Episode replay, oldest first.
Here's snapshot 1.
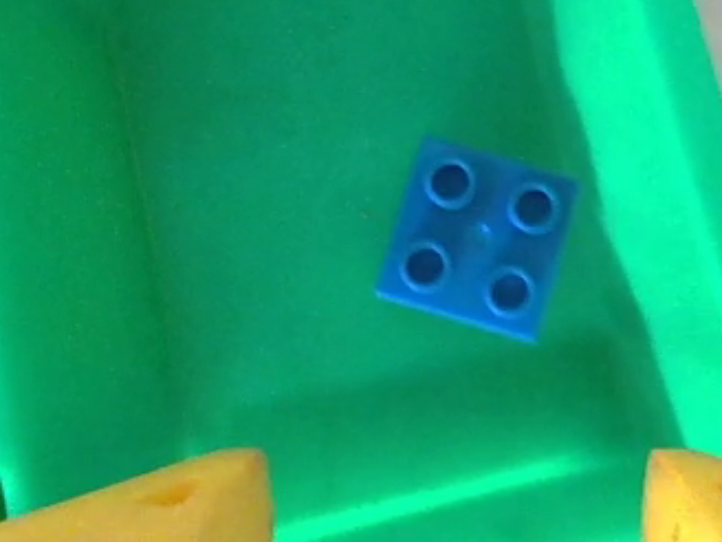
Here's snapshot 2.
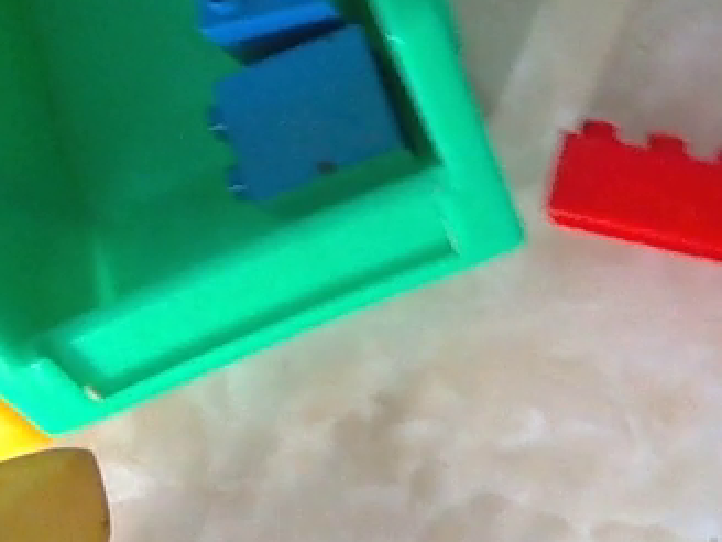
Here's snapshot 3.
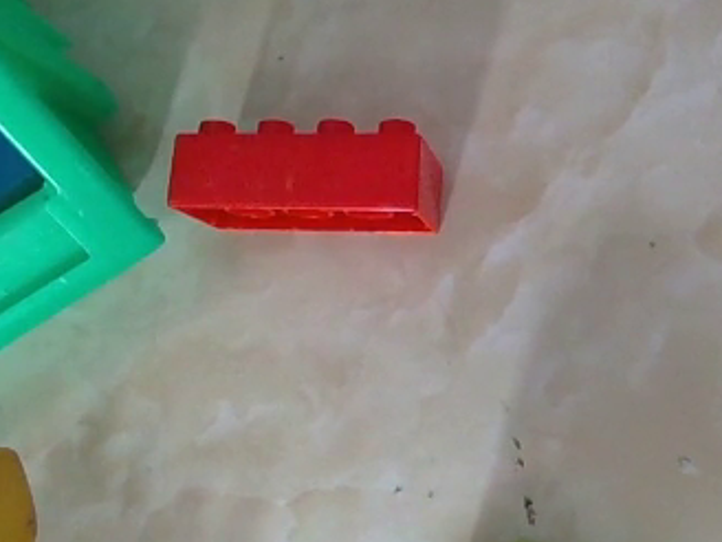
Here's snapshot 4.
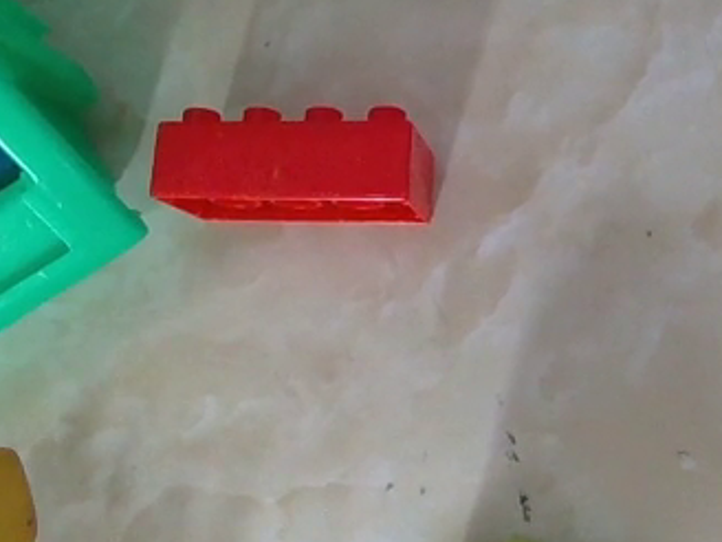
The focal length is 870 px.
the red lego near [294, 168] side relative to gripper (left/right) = left
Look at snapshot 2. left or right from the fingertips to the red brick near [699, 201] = right
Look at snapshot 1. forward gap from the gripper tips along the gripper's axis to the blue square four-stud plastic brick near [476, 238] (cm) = 7.1
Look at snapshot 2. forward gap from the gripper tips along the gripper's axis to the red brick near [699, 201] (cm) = 9.9
